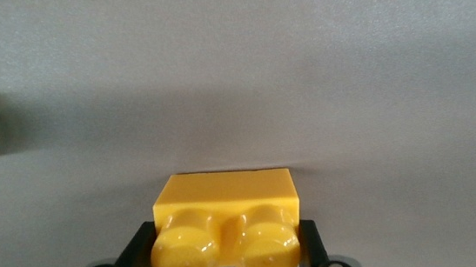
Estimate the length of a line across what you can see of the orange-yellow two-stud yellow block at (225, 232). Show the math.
Real size ≈ 4.4 cm
Edges: (222, 172), (227, 266)
Size in pixels = √((227 − 222)² + (266 − 172)²) = 94 px
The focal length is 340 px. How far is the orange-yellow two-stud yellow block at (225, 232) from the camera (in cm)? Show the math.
Distance = focal length × real size ÷ size in pixels = 340 × 4.4 ÷ 94 = 15.9 cm
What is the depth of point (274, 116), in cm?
17.5
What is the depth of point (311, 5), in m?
0.17
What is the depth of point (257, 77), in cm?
17.2
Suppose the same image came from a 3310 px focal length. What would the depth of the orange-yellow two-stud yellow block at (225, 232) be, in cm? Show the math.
Distance = focal length × real size ÷ size in pixels = 3310 × 4.4 ÷ 94 = 154.9 cm
